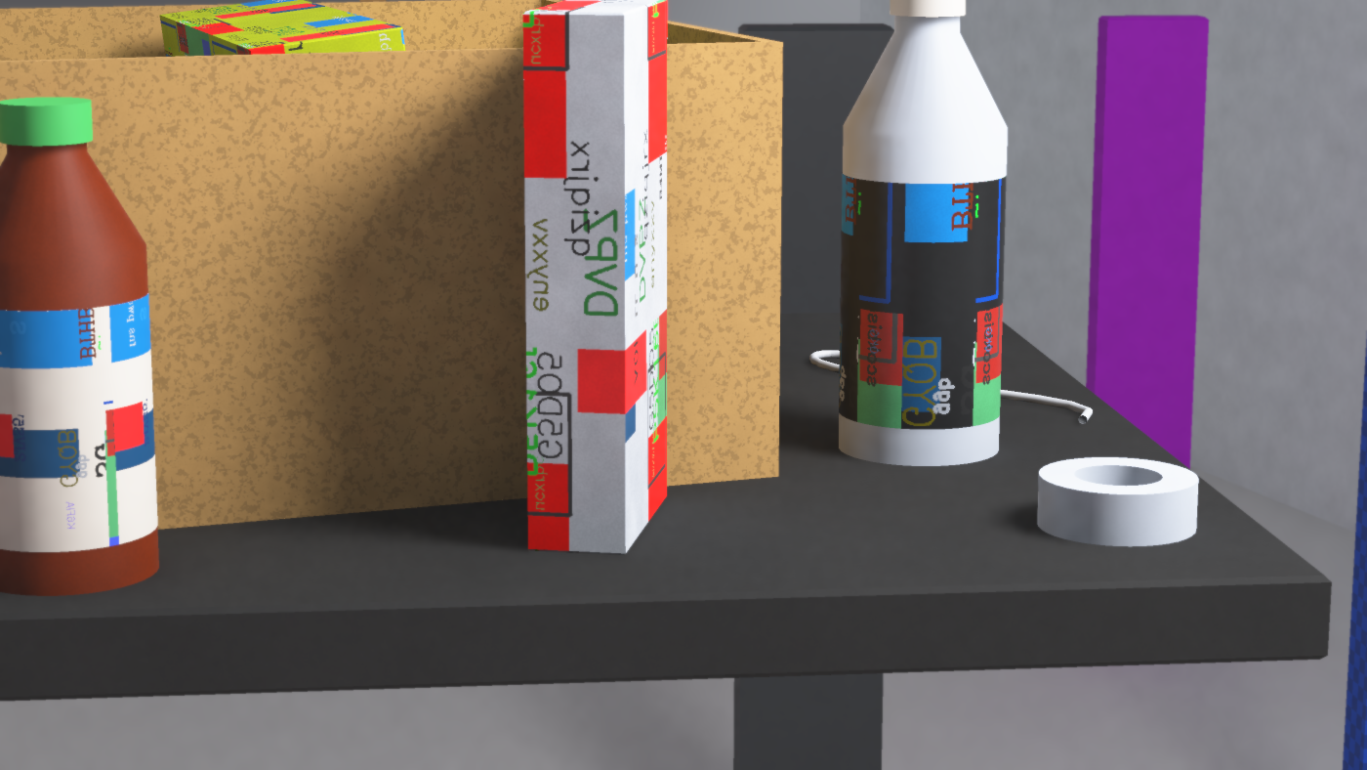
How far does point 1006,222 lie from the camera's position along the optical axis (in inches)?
212.65

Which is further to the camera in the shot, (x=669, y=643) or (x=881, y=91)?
(x=881, y=91)

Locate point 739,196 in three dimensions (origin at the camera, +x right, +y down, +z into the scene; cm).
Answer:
(2.2, -7.2, 100.8)

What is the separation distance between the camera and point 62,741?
131.11 inches

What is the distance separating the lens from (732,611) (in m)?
0.876

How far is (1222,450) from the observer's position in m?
4.709

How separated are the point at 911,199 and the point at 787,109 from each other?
1.545 meters

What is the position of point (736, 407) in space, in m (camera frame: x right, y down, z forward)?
(0.021, 0.009, 1.025)

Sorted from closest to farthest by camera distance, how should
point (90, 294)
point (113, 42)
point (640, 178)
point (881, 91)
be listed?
point (90, 294)
point (640, 178)
point (881, 91)
point (113, 42)

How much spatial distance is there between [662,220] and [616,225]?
0.075 m

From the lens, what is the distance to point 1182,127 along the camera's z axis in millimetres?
3602

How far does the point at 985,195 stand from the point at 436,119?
225mm

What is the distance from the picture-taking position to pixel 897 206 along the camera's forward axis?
103.6 cm

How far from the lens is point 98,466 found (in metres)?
0.867

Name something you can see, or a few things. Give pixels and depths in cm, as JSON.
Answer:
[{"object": "box", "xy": [596, 271], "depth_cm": 90.2}]

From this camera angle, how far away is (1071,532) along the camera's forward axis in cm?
94.2

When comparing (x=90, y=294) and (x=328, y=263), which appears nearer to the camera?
(x=90, y=294)

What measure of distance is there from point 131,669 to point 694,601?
7.31 inches
